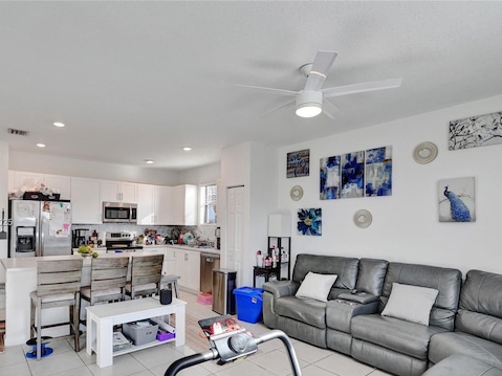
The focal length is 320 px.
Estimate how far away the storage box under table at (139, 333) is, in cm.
352.1
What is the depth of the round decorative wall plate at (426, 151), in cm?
356.8
